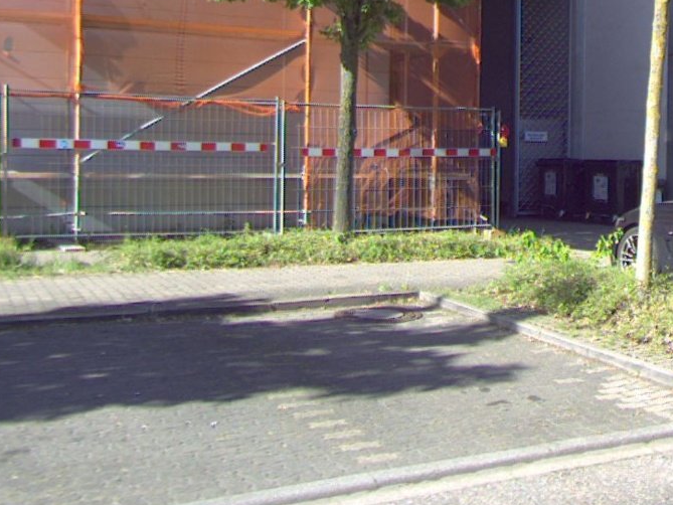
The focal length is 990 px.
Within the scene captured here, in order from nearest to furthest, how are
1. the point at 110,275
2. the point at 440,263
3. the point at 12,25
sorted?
the point at 110,275 → the point at 440,263 → the point at 12,25

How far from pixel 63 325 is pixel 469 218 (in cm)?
890

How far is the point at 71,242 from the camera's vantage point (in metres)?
13.2

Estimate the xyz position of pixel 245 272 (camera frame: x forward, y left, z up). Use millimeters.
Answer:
(10452, 868, -173)

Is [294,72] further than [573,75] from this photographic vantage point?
No

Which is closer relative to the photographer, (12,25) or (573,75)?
(12,25)

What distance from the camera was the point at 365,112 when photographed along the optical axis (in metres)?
16.4

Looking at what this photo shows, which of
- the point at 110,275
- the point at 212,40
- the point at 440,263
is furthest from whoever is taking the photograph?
the point at 212,40

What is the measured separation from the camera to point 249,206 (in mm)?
15927

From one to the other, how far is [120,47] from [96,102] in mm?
829

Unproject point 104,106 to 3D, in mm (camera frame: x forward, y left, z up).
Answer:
(15002, 3258, 2045)

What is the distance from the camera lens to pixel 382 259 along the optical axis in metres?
11.4

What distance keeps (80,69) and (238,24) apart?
2255 millimetres

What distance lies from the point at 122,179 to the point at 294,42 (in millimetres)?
3239

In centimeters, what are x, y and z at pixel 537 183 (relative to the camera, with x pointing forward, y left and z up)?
(2097, -432, 141)

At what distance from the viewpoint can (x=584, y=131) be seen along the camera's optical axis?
21501mm

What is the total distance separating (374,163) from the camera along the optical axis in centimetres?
1518

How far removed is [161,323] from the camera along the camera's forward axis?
8.12 metres

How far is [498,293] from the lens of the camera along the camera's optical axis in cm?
881

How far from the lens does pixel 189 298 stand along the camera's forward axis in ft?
29.4

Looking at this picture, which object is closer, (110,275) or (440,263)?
(110,275)

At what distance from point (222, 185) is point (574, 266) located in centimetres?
827

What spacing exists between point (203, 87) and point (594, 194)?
8380 mm
